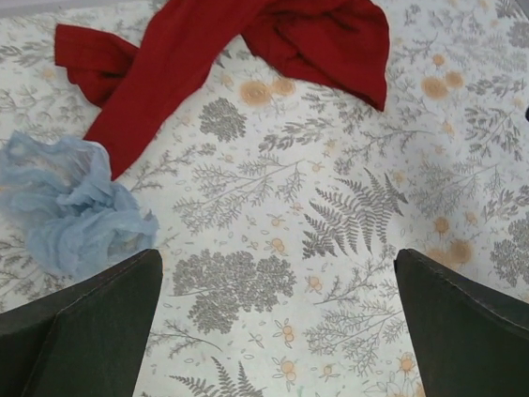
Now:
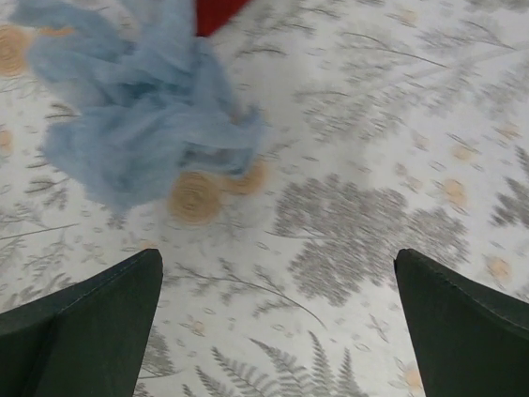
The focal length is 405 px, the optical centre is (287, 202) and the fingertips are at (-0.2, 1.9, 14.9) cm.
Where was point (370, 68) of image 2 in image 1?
[214, 187]
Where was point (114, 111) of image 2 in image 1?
[68, 219]
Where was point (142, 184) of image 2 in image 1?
[88, 256]
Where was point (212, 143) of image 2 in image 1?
[132, 229]
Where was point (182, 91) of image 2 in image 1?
[107, 206]
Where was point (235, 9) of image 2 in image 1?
[128, 165]
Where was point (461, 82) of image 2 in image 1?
[265, 186]
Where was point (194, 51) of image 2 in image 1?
[111, 185]
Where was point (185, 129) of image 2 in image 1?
[115, 221]
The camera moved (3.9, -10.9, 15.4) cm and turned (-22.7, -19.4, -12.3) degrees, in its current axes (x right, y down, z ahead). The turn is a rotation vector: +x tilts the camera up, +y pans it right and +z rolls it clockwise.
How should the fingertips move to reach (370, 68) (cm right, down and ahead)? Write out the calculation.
Same point in image 1: (214, 187)
Lens distortion: small
With the camera's turn undone = (214, 187) rotated by (22.7, 19.4, 12.3) degrees = (377, 13)
Parallax in y = 13 - 68 = -55 px
Pixels from centre = 13 - 202 = -189 px
Depth = (focal length · move down - pixels from centre · move ahead) / parallax = (405 · (-10.9) - (-189) · 15.4) / (-55) = (-4414.5 - (-2910.6)) / (-55) = -1503.9 / (-55) = 27.3 cm
Right of the camera = (x - centre x) · depth / focal length = (370 - 287) · 27.3 / 405 = 5.6 cm
Down from the camera = (y - centre y) · depth / focal length = (68 - 202) · 27.3 / 405 = -9.0 cm
From the fingertips = (right, down, depth) - fingertips = (5.6, -9.0, 27.3) - (-0.2, 1.9, 14.9) = (5.8, -10.9, 12.4) cm
Between the fingers? no
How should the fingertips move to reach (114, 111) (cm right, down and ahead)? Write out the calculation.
Same point in image 1: (68, 219)
Lens distortion: small
With the camera's turn undone = (68, 219) rotated by (22.7, 19.4, 12.3) degrees = (232, 27)
Parallax in x = 232 - 114 = 118 px
Pixels from centre = 232 - 287 = -55 px
Depth = (focal length · move right - pixels from centre · move ahead) / parallax = (405 · 3.9 - (-55) · 15.4) / 118 = (1579.5 - (-847)) / 118 = 2426.5 / 118 = 20.6 cm
Right of the camera = (x - centre x) · depth / focal length = (114 - 287) · 20.6 / 405 = -8.8 cm
Down from the camera = (y - centre y) · depth / focal length = (111 - 202) · 20.6 / 405 = -4.6 cm
From the fingertips = (right, down, depth) - fingertips = (-8.8, -4.6, 20.6) - (-0.2, 1.9, 14.9) = (-8.6, -6.5, 5.7) cm
Between the fingers? no
